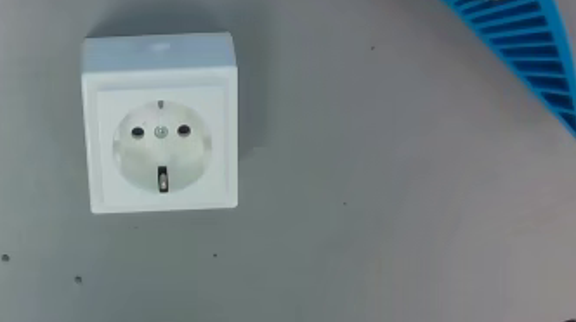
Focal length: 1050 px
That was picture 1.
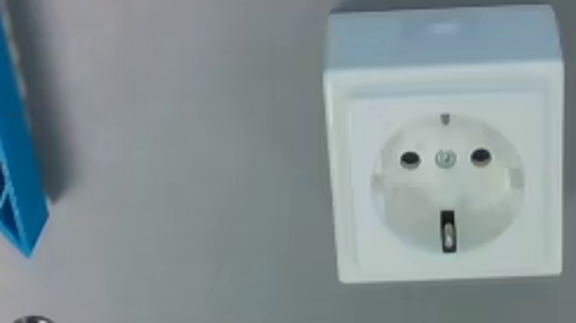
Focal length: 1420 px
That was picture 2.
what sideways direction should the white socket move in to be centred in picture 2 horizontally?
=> Left.
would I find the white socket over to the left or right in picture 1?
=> Left.
